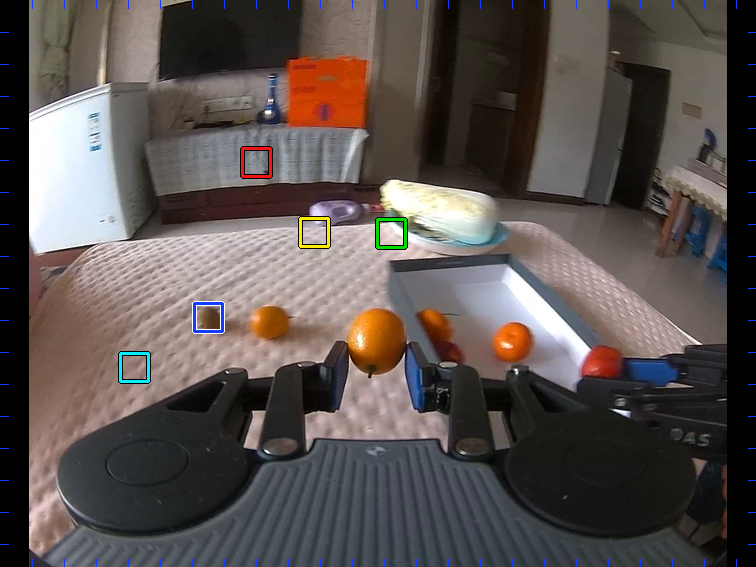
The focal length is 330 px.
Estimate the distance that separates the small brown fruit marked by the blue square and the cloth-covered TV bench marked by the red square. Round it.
The distance is about 148 centimetres.
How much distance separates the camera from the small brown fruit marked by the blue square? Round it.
Close to 30 centimetres.
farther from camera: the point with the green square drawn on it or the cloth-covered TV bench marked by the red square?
The cloth-covered TV bench marked by the red square is the farther one.
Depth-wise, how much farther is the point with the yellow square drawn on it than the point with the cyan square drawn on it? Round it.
It's 28 centimetres deeper.
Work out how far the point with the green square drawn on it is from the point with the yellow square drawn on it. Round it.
Approximately 13 centimetres.
